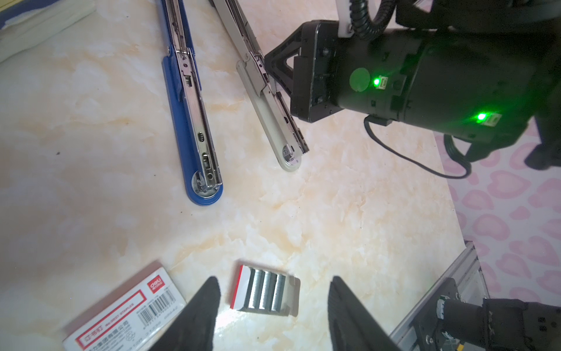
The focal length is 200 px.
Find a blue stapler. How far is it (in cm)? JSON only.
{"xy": [197, 155], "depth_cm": 19.0}
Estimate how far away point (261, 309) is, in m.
0.21
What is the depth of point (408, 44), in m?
0.12
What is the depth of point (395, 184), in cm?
42.0
